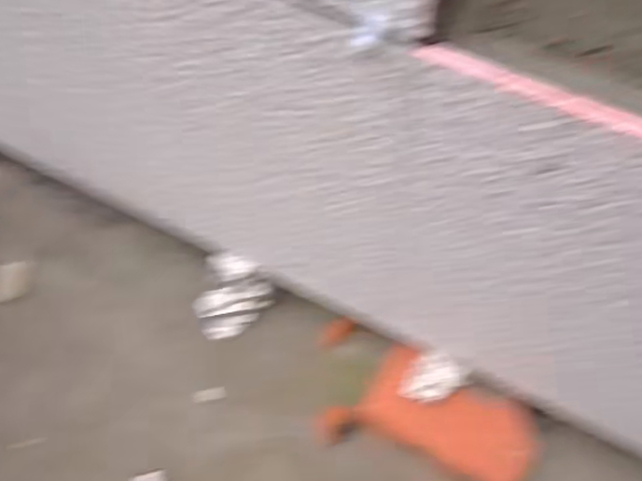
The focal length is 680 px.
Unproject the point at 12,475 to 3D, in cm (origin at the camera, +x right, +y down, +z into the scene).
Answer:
(-25.9, 19.8, 56.8)

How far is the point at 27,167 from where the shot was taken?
0.675 metres

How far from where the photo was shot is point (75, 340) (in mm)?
633

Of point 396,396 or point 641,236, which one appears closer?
point 641,236

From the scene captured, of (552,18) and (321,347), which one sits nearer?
(552,18)

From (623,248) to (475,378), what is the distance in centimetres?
22.7

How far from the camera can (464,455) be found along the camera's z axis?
1.763ft

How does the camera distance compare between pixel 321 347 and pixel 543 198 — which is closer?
pixel 543 198

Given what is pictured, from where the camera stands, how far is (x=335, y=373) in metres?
0.602

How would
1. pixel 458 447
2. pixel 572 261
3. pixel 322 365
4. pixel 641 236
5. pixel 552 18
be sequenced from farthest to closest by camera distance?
pixel 322 365, pixel 458 447, pixel 572 261, pixel 641 236, pixel 552 18

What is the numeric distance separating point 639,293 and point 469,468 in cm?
23.6

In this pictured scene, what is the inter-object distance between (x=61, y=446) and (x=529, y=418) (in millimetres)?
392

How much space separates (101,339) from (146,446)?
11.2 cm

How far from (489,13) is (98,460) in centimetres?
47.5

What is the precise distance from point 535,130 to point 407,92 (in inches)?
2.51

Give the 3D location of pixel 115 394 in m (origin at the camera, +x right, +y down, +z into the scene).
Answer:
(-0.184, 0.138, 0.604)

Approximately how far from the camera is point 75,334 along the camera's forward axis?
25.00 inches

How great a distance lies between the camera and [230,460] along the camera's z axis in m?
0.580

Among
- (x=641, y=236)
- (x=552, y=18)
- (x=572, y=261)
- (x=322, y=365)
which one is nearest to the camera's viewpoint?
(x=552, y=18)

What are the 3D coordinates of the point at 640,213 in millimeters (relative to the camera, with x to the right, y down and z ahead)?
(150, -13, 317)

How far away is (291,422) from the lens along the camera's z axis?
0.594 metres

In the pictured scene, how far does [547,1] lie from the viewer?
285mm

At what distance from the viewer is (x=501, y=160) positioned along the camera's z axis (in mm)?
338
